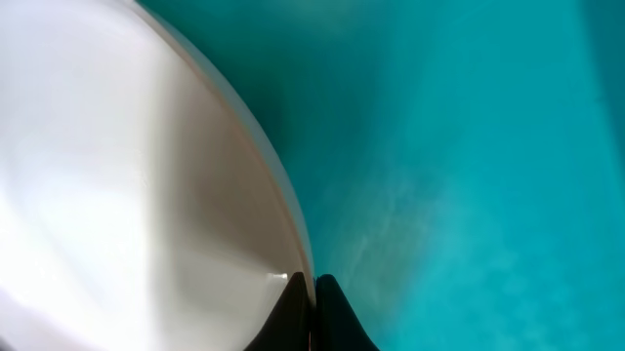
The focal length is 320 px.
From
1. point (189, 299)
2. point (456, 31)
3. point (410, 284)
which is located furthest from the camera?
point (410, 284)

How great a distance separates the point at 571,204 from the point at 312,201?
117 mm

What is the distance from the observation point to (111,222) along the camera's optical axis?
0.14m

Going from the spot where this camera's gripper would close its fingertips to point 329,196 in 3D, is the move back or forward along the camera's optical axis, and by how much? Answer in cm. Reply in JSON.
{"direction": "forward", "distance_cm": 4.7}

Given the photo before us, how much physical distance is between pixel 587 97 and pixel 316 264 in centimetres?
13.4

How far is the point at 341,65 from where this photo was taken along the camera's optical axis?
12.3 centimetres

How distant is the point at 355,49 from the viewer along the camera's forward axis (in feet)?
0.40

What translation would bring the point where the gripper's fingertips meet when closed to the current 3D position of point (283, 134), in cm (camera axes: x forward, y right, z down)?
(3.7, -1.1, -5.1)

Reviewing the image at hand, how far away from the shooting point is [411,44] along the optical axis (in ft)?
0.39

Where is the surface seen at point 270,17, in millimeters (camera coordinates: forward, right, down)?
(117, -16, -59)

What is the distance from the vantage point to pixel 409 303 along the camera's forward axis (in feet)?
0.54

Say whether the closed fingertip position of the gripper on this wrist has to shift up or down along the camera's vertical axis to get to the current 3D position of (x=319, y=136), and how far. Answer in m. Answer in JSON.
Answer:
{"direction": "up", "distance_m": 0.050}

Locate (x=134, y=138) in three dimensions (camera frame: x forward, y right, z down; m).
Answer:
(0.122, -0.069, -0.014)

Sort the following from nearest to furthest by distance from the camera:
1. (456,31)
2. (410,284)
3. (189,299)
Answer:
1. (456,31)
2. (189,299)
3. (410,284)

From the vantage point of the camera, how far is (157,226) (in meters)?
0.14

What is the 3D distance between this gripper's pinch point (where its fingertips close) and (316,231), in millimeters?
54

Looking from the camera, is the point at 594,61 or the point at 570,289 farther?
the point at 570,289

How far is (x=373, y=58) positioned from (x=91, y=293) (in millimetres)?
165

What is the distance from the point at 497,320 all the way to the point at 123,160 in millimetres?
196

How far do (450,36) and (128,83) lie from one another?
0.395 feet

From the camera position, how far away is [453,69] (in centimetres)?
12.2

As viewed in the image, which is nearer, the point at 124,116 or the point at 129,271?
the point at 124,116

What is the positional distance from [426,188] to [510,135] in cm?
4.0

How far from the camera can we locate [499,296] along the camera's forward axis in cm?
16.0

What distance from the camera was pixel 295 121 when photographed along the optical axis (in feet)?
0.43

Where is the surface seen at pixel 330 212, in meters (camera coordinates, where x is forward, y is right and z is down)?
(0.145, 0.008, 0.016)
